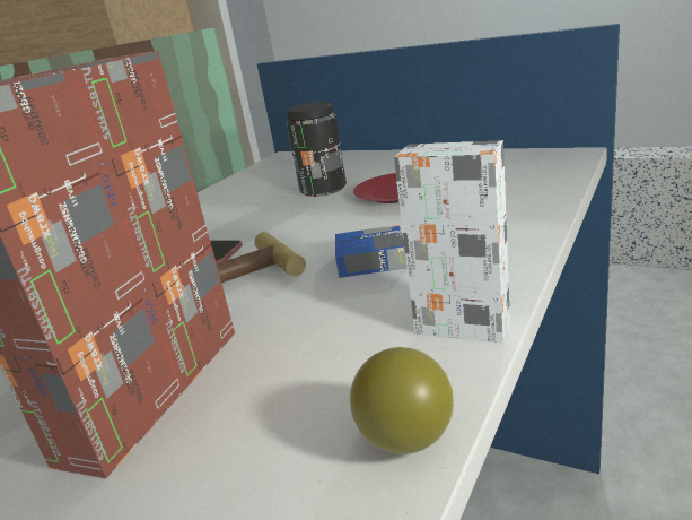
In three-dimensional space, how far apart are the ball located at x=401, y=400 and the box located at x=455, y=237? I need it in mm. Number only. Answer: 166
Range to the ball located at x=401, y=400? I need it in mm. Number only. Answer: 366
What's the distance to the box located at x=455, y=237 from the camera position? I need it in mm. Number only. Answer: 477
Quick one: depth of the surface at x=495, y=204? I need it in mm. Number only. Answer: 450
I want to know how far the surface at x=523, y=118 is from the camera. I need it in mm. Number only. Answer: 1019
Work out how far the surface at x=516, y=261 is from the surface at x=650, y=330. I need it in mm. Number only. Answer: 1332
is the surface at x=516, y=261 closer than 420 millimetres to the camera
(Y/N) Answer: N.
What's the straight distance from the surface at x=495, y=204 over to the surface at x=523, y=118? I need it in mm. Number only. Answer: 639
